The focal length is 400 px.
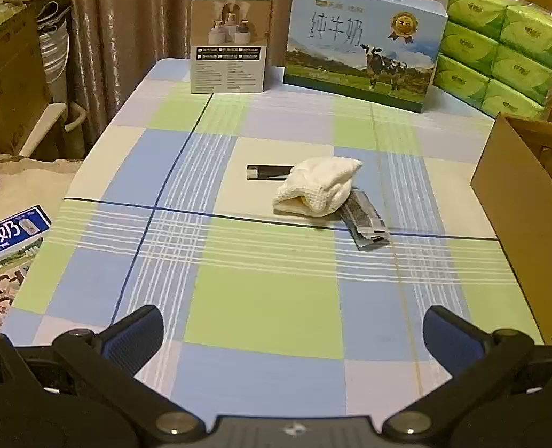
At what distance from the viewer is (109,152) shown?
550 mm

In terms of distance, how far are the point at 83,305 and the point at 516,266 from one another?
504 millimetres

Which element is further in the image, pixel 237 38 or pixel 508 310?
pixel 237 38

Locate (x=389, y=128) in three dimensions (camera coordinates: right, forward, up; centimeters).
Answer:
(19.6, 65.9, 16.5)

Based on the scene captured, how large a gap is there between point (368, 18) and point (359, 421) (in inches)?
27.36

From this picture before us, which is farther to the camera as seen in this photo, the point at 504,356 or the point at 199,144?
the point at 199,144

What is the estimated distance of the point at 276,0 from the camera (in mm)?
1375

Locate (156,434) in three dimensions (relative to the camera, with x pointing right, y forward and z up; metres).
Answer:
(-0.020, 0.059, -0.036)

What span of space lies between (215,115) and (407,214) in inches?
13.70

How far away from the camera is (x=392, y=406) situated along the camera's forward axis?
31.8cm

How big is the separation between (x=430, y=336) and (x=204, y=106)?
60.6 centimetres

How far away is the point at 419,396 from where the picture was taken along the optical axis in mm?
326

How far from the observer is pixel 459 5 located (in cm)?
66.6

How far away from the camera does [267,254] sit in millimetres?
441

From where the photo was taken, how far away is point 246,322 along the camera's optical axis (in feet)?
1.23

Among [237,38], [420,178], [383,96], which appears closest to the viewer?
[420,178]

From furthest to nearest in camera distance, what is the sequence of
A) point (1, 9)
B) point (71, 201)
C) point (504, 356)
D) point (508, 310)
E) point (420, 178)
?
point (1, 9), point (420, 178), point (71, 201), point (508, 310), point (504, 356)

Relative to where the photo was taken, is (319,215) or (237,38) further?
(237,38)

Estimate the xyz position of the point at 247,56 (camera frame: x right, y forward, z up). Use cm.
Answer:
(-5.1, 65.1, 29.1)

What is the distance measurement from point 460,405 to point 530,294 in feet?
1.43

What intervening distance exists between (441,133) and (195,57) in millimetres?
459

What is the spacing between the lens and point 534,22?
55.5 centimetres

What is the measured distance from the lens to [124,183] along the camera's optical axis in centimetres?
50.6
